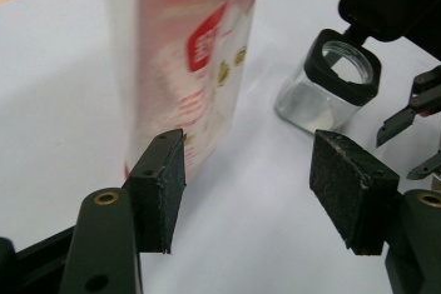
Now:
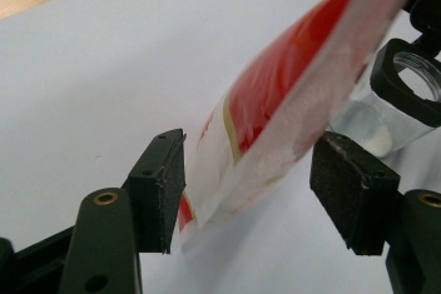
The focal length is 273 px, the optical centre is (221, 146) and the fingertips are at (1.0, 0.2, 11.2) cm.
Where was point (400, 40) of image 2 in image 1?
[330, 30]
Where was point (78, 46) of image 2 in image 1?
[36, 44]
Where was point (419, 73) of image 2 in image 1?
[350, 59]
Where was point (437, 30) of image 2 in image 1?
[362, 21]
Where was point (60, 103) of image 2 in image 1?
[20, 97]
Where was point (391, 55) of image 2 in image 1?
[321, 44]
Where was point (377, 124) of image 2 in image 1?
[323, 108]
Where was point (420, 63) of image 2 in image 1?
[349, 50]
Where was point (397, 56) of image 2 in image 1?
[328, 45]
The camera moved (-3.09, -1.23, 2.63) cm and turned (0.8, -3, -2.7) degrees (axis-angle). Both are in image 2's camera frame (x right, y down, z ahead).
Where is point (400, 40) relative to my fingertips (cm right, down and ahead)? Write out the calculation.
In image 1: (330, 30)
Lens distortion: small
With the camera's turn undone = (330, 30) rotated by (-0.8, 3, 2.7) degrees = (352, 38)
Parallax in x = 352 − 400 = -48 px
Pixels from centre = 352 − 221 = 131 px
Depth = (focal length × move right − pixels from centre × move ahead) / parallax = (273 × (-3.09) − 131 × 2.63) / (-48) = (-843.57 − 344.53) / (-48) = -1188.1 / (-48) = 24.8 cm
Right of the camera ≈ 16.4 cm
Down from the camera ≈ -9.8 cm
Offset = (right, down, depth) − fingertips = (16.4, -9.8, 24.8) − (1.0, 0.2, 11.2) = (15.4, -10.0, 13.6) cm
Would the fingertips close on that exact spot? no
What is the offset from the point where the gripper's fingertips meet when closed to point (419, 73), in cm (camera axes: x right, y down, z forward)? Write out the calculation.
In image 1: (350, 59)
Lens distortion: small
With the camera's turn undone = (350, 59) rotated by (-0.8, 3, 2.7) degrees = (371, 68)
Parallax in x = 371 − 419 = -48 px
Pixels from centre = 371 − 221 = 150 px
Depth = (focal length × move right − pixels from centre × move ahead) / parallax = (273 × (-3.09) − 150 × 2.63) / (-48) = (-843.57 − 394.5) / (-48) = -1238.07 / (-48) = 25.8 cm
Right of the camera ≈ 18.9 cm
Down from the camera ≈ -7.0 cm
Offset = (right, down, depth) − fingertips = (18.9, -7.0, 25.8) − (1.0, 0.2, 11.2) = (17.9, -7.2, 14.6) cm
Would the fingertips close on that exact spot? no
